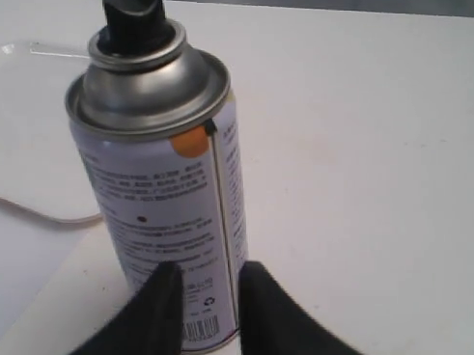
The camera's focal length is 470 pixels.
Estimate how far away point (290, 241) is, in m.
0.294
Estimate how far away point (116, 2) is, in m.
0.142
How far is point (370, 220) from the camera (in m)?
0.302
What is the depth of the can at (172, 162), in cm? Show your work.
Actual size: about 5.5 cm
Edge pixels: (90, 183), (238, 146)
Size in the image = sqrt((238 - 90)^2 + (183 - 146)^2) = 153 px
Depth = focal length * actual size / size in the image = 470 * 5.5 / 153 = 16.9 cm
